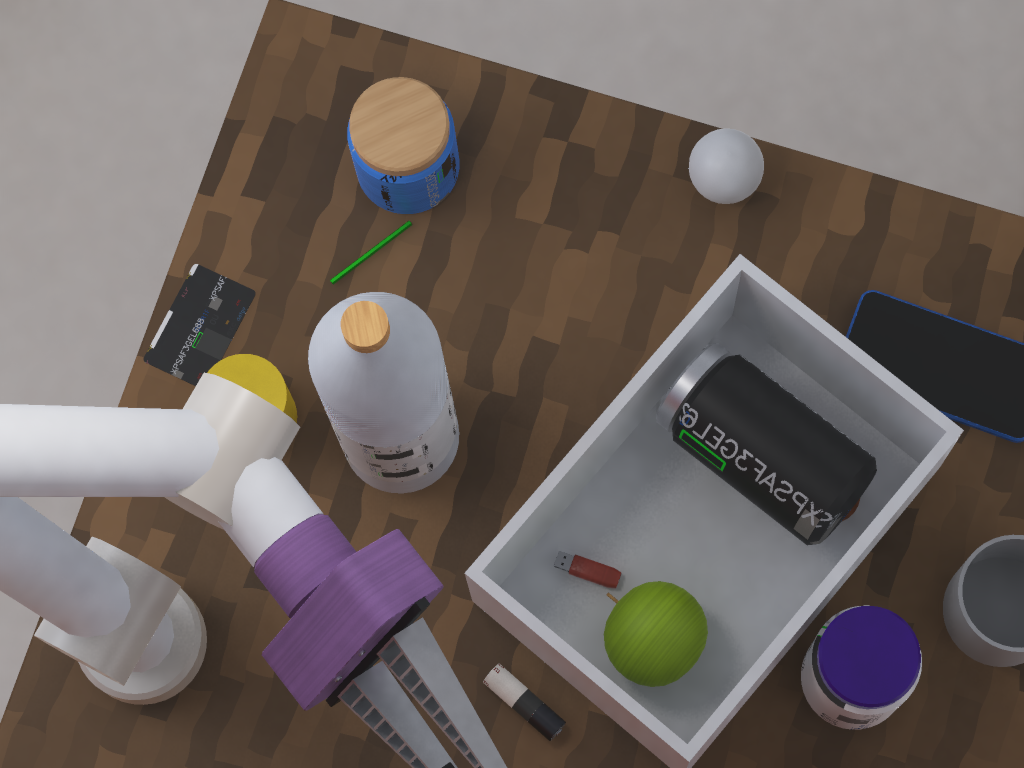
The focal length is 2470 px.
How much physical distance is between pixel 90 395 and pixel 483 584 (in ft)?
3.43

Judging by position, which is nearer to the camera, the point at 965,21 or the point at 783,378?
the point at 783,378

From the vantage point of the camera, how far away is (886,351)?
184.8 centimetres

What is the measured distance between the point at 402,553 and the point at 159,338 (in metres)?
0.45

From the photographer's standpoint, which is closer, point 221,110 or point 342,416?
point 342,416

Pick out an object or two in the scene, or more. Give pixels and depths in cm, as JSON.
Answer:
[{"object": "battery", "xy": [524, 702], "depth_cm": 178.2}]

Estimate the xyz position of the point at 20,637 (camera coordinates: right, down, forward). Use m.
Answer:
(-0.513, 0.265, 2.581)

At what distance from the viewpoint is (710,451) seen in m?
1.74

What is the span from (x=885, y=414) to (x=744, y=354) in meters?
0.12

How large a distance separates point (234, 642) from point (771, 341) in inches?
17.97

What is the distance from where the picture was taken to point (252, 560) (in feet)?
5.00

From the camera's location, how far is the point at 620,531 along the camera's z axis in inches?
71.89

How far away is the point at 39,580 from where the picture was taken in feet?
5.05

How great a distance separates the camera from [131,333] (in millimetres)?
2659

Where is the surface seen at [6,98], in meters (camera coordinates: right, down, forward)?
(-0.558, -0.315, 2.730)

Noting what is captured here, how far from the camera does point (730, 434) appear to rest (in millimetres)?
1728

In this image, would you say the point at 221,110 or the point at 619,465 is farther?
the point at 221,110

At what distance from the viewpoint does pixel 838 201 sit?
6.191ft
